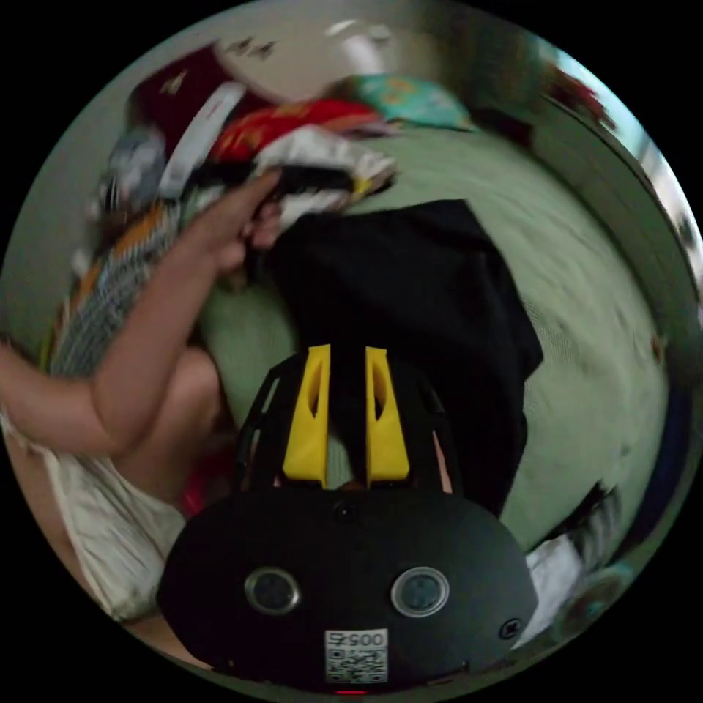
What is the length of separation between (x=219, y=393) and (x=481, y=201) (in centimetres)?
64.7

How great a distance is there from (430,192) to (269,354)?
0.450 meters

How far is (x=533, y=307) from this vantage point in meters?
0.264

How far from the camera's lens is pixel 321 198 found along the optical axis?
27.3cm

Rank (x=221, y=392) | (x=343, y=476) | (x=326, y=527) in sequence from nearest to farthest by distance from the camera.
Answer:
1. (x=326, y=527)
2. (x=343, y=476)
3. (x=221, y=392)

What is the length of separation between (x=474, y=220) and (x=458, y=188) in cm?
16.7

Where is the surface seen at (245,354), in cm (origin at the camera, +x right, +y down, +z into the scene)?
(-15.9, -0.4, 27.9)

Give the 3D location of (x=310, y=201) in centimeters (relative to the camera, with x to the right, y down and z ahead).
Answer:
(-7.0, -25.1, 27.2)

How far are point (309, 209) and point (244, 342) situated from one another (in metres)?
0.230

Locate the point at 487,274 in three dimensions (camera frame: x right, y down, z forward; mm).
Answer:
(186, -115, 240)

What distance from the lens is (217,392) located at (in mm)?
269

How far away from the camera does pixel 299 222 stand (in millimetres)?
266

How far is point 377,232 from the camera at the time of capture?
284mm

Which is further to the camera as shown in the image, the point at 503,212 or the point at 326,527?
the point at 503,212

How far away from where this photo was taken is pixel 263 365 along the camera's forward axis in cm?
27.0

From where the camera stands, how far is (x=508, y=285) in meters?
0.245

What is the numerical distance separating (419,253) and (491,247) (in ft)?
0.413

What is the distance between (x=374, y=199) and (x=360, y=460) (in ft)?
1.439

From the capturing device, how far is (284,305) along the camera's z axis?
0.291 meters

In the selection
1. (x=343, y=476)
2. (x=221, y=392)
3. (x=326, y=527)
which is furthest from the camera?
(x=221, y=392)

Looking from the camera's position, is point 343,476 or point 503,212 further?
point 503,212

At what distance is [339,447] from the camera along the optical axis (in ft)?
0.757
